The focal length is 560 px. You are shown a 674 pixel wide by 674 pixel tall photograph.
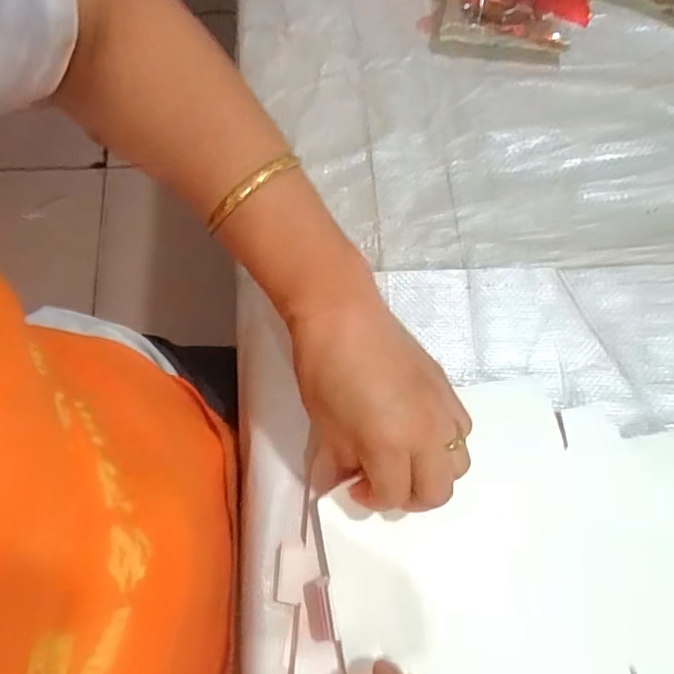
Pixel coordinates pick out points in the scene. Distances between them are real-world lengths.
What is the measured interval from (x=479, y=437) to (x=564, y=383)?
7.6cm

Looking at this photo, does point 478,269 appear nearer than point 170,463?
No

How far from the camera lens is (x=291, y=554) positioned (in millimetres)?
355

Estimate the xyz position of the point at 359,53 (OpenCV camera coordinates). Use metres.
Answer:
(0.019, -0.238, 0.487)

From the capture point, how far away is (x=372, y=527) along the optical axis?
350mm

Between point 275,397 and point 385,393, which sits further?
point 275,397

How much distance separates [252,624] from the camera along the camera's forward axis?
0.35 metres

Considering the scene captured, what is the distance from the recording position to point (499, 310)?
41.3 centimetres

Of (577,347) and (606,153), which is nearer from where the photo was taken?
(577,347)

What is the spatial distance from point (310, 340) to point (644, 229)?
0.936 feet

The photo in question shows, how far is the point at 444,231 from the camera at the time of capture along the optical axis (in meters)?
0.43

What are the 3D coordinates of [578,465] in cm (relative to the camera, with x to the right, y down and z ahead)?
(15.8, 8.5, 36.9)

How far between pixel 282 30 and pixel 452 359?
32.4 centimetres

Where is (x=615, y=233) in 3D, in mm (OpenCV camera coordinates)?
(206, -76, 426)

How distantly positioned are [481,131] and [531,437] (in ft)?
0.81

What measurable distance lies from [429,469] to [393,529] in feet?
0.23

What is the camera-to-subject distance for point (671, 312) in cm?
40.8

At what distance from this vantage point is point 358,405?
0.29 metres

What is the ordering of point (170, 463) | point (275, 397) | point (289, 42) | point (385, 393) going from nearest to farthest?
1. point (385, 393)
2. point (170, 463)
3. point (275, 397)
4. point (289, 42)

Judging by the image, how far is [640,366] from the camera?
0.40 meters

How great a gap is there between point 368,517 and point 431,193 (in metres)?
0.25

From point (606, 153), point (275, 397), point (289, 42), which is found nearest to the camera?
point (275, 397)

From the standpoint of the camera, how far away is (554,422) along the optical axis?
0.38 m
